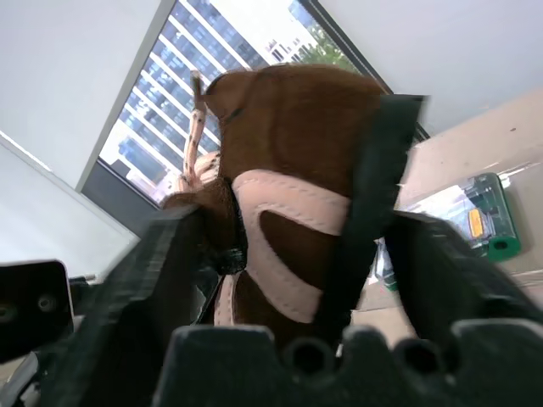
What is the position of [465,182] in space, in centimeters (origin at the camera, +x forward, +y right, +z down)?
(43.3, 25.7, -2.7)

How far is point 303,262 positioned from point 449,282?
3.5 centimetres

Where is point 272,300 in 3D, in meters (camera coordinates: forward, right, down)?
(0.096, 0.002, 0.028)

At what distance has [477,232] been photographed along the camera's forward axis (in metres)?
0.346

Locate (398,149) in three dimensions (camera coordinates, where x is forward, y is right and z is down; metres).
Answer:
(0.078, 0.030, -0.013)

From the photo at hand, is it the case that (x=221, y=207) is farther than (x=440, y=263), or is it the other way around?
(x=221, y=207)

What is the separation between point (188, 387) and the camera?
4.6 cm

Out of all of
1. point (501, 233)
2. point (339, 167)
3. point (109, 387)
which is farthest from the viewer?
point (501, 233)

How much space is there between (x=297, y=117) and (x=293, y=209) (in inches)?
0.94

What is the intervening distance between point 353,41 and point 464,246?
85.3 cm

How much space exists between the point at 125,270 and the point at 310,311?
0.166 ft

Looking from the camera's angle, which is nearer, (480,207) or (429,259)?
(429,259)

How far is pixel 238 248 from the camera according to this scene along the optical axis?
0.329 feet

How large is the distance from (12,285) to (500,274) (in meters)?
0.179

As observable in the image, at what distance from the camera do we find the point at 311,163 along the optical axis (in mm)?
86

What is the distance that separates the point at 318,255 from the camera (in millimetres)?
87

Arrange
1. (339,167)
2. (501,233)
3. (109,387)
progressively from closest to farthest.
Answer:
1. (109,387)
2. (339,167)
3. (501,233)

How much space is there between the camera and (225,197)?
0.102 meters

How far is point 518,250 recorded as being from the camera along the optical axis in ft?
1.033

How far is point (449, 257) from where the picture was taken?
68mm

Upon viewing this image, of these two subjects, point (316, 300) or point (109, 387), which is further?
point (316, 300)

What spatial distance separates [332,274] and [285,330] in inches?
0.91

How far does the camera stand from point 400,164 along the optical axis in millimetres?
78
